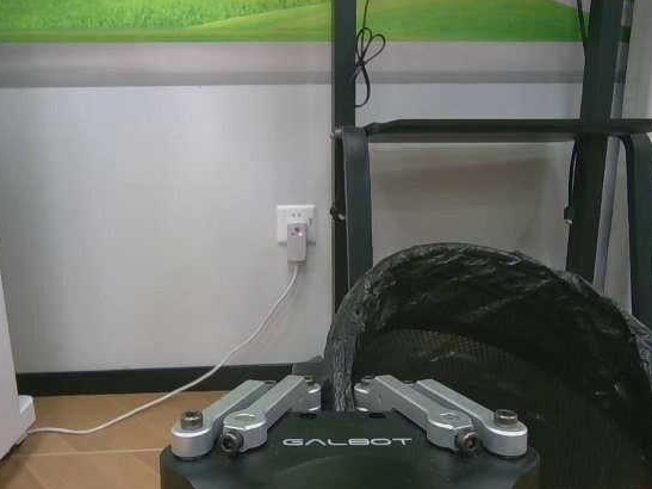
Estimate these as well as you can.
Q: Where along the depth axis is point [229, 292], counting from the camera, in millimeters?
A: 1050 millimetres.
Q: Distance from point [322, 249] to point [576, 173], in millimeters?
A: 550 millimetres.
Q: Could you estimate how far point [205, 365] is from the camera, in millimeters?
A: 1072 millimetres.
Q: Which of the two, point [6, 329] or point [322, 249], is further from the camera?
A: Point [322, 249].
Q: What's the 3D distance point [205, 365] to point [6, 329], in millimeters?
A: 427 millimetres.
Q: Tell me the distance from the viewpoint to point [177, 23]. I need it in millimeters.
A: 950 millimetres.
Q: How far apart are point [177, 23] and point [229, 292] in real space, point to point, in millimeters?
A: 571 millimetres.
